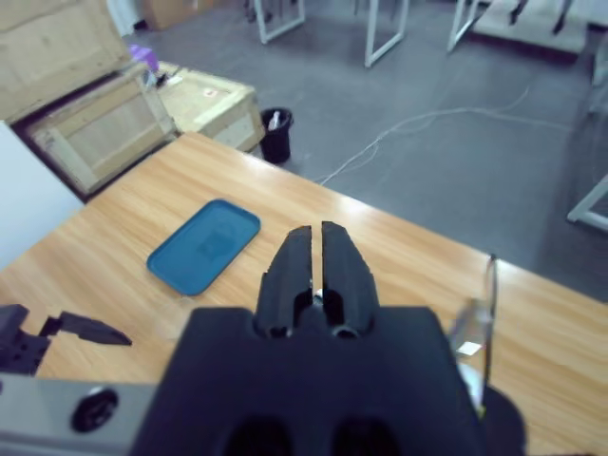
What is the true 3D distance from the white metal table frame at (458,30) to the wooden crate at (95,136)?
Around 344.3 cm.
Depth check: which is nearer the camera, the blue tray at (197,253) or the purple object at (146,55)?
The blue tray.
